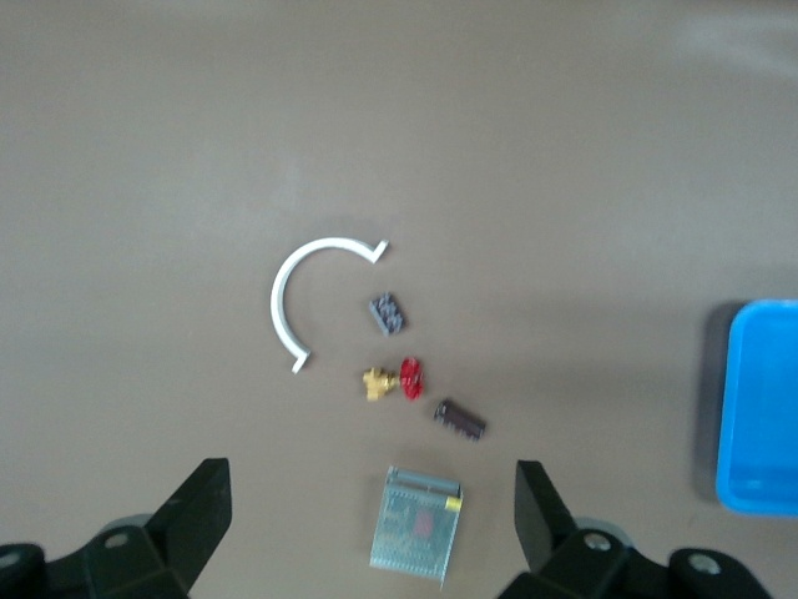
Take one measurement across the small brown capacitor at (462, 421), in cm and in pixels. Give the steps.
Physical span ≈ 6.6 cm
Edges: (438, 406), (483, 434)
Span in the image = √((483 − 438)² + (434 − 406)²) = 53 px
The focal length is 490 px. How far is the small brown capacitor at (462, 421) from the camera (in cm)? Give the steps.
Depth = focal length × physical span / span in the image = 490 × 6.6 / 53 = 61.0 cm
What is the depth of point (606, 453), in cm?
62.7
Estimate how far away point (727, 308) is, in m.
0.60
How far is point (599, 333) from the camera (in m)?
0.61
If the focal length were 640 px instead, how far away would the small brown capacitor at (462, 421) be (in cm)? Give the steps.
Depth = focal length × physical span / span in the image = 640 × 6.6 / 53 = 79.7 cm
